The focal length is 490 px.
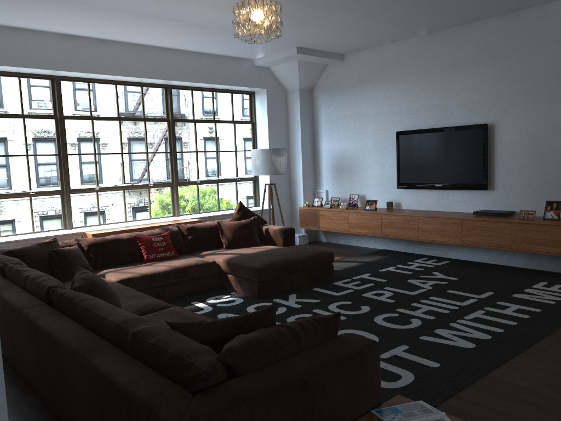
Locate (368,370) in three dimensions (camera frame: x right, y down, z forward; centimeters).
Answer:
(39, 71, 215)

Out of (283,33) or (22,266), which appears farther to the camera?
(283,33)

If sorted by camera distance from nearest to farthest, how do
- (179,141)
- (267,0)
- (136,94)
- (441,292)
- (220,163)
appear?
1. (267,0)
2. (441,292)
3. (136,94)
4. (179,141)
5. (220,163)

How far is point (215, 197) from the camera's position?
7760 millimetres

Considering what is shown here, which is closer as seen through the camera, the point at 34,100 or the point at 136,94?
the point at 34,100

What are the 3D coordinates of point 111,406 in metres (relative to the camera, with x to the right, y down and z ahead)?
(-0.67, 0.78, 1.93)

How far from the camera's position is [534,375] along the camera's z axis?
301cm

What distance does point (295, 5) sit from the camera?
5.05 m

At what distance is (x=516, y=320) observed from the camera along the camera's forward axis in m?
3.97

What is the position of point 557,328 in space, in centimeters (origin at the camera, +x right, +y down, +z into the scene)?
(215, 92, 377)

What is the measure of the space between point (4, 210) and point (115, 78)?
7.07ft

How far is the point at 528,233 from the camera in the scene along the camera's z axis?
5292mm

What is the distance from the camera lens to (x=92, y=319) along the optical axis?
2.55m

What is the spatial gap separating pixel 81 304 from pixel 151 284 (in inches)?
83.1

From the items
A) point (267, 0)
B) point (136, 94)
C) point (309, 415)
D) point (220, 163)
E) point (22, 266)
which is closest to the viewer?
point (309, 415)

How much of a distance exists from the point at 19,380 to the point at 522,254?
5340 mm

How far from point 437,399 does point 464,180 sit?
4.02 meters

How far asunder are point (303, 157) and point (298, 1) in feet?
11.1

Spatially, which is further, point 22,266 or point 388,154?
point 388,154

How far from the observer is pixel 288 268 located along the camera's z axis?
512cm

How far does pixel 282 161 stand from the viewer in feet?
24.0

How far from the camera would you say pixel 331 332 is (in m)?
2.28

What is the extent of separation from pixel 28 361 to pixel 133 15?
3725 millimetres
